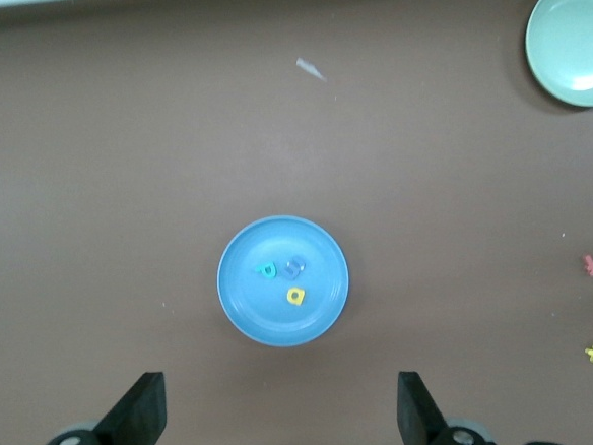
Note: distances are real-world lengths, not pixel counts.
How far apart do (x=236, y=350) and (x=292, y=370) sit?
95mm

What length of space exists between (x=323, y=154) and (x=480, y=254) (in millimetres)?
293

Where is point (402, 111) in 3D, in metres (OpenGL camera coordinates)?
(0.164, 0.172, -0.607)

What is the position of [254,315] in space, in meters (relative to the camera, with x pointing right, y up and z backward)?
(-0.065, -0.144, -0.607)

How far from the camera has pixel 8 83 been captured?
2.017ft

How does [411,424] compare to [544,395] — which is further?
[544,395]

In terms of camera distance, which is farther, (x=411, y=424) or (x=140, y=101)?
(x=140, y=101)

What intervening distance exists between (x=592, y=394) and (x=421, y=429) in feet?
2.291

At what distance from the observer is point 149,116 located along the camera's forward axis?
0.613 meters

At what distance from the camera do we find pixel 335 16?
0.605 m

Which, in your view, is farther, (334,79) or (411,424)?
(334,79)

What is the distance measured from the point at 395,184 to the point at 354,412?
0.368m

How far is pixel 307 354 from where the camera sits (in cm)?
61.6

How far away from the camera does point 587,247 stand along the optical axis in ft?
1.987

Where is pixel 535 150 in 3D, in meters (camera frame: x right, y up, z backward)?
(0.375, 0.112, -0.604)

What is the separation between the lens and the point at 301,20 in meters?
0.606

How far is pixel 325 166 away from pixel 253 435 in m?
0.442

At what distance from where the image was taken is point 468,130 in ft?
1.987

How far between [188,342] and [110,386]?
144 millimetres

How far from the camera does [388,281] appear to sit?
61.2cm

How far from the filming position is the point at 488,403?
61.3 centimetres
